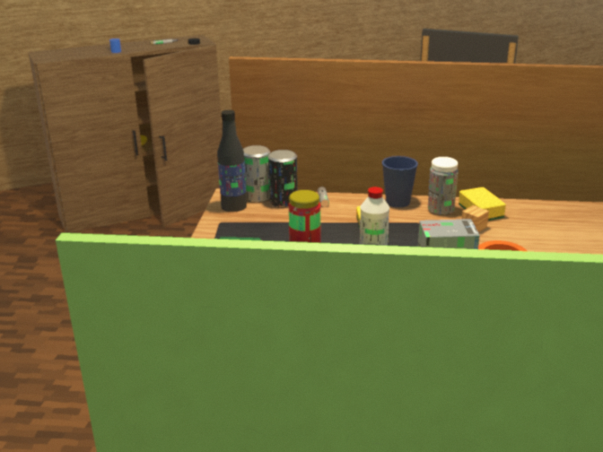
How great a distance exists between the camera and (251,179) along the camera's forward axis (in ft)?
5.561

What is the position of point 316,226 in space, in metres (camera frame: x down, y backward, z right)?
(0.001, -1.464, 0.030)

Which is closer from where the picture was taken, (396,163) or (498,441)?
(498,441)

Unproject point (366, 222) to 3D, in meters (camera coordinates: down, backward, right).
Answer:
(-0.006, -1.479, 0.133)

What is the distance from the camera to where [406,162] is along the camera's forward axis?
1702 millimetres

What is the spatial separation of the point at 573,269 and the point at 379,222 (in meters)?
0.618

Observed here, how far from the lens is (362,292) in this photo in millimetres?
933

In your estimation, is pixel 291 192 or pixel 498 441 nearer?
pixel 498 441

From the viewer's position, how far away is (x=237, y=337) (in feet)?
3.240

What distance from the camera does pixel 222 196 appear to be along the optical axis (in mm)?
1677

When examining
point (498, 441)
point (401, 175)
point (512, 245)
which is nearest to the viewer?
point (498, 441)

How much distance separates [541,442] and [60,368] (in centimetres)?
187.4

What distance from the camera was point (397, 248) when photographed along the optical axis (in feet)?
2.995

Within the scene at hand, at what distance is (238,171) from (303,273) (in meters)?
0.750

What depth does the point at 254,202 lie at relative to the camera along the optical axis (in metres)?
1.723

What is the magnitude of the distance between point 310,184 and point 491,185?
1.677ft

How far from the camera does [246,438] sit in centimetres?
107.0

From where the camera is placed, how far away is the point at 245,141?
80.25 inches

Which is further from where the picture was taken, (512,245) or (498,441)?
(512,245)

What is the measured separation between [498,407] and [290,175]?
2.682 feet

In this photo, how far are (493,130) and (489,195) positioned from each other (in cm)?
35.1

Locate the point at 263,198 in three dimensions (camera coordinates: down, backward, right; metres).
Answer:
(-0.065, -1.720, -0.090)

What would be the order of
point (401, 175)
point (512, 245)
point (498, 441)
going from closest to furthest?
point (498, 441)
point (512, 245)
point (401, 175)
